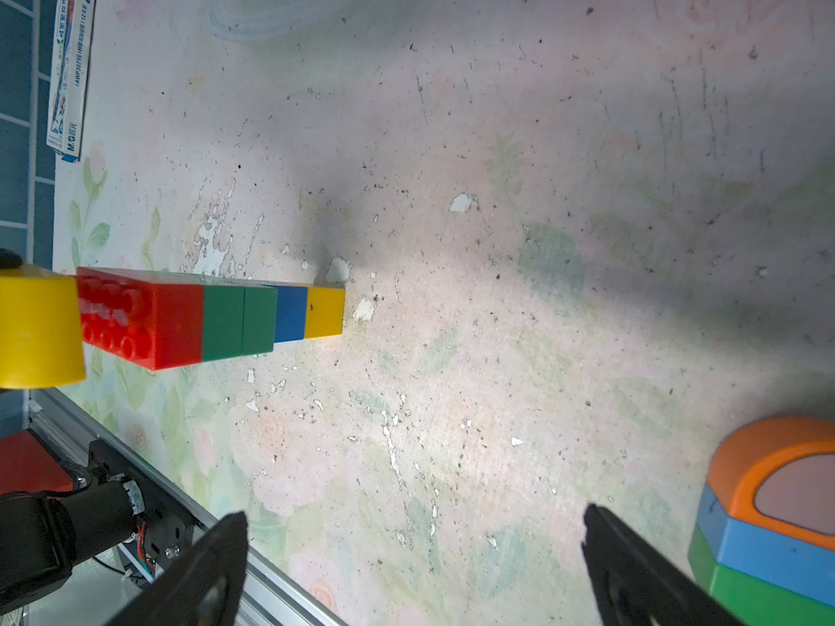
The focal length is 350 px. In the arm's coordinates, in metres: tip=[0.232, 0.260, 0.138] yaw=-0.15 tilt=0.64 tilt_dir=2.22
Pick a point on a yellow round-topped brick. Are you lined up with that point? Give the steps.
Yellow round-topped brick: at (20, 325)
Going straight down, the gripper lands at: (511, 410)
Error right in the picture ≈ -0.111 m
Error up in the picture ≈ 0.048 m
Picture right, in the arm's axes = (cos(yaw), sin(yaw)) = (cos(-0.15), sin(-0.15)) = (0.989, -0.149)
Picture up, in the arm's axes = (-sin(yaw), cos(yaw)) = (0.149, 0.989)
Move = error right × picture right + error up × picture up = -0.111 × (0.989, -0.149) + 0.048 × (0.149, 0.989) = (-0.103, 0.064) m
Target = tip + move = (0.232, 0.260) + (-0.103, 0.064) = (0.129, 0.324) m
Length of the move = √((-0.103)² + 0.064²) = 0.121 m
Lined up (within 0.02 m)? 0.121 ≥ 0.02, so no
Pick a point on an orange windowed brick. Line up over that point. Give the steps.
Orange windowed brick: at (812, 476)
Going straight down, the gripper lands at: (511, 410)
Error right in the picture ≈ 0.113 m
Error up in the picture ≈ -0.001 m
Picture right, in the arm's axes = (cos(yaw), sin(yaw)) = (cos(-0.15), sin(-0.15)) = (0.989, -0.149)
Picture up, in the arm's axes = (-sin(yaw), cos(yaw)) = (0.149, 0.989)
Move = error right × picture right + error up × picture up = 0.113 × (0.989, -0.149) + (-0.001) × (0.149, 0.989) = (0.112, -0.018) m
Target = tip + move = (0.232, 0.260) + (0.112, -0.018) = (0.344, 0.242) m
Length of the move = √(0.112² + (-0.018)²) = 0.113 m
Lined up to begin with (within 0.02 m)? 0.113 ≥ 0.02, so no
